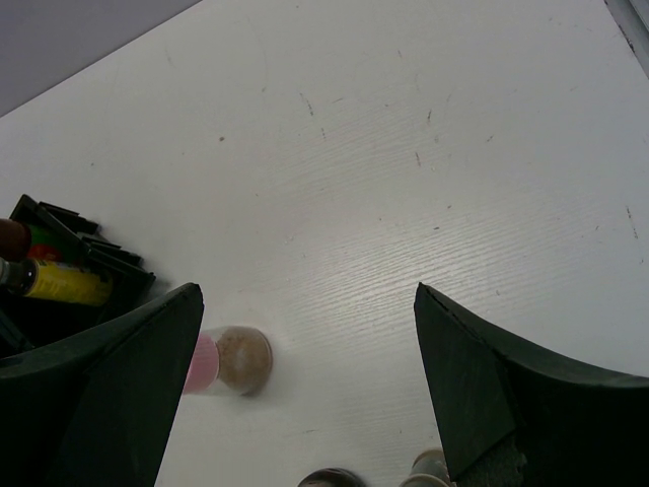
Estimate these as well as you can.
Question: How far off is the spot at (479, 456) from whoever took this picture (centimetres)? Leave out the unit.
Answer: 8.9

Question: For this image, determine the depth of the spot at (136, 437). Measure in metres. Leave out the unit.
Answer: 0.099

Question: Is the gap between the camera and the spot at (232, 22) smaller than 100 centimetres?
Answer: Yep

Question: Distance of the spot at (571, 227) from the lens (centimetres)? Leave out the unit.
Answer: 31.0

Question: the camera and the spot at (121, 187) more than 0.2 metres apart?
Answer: Yep

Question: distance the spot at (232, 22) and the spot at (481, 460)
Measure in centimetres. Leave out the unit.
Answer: 54.4

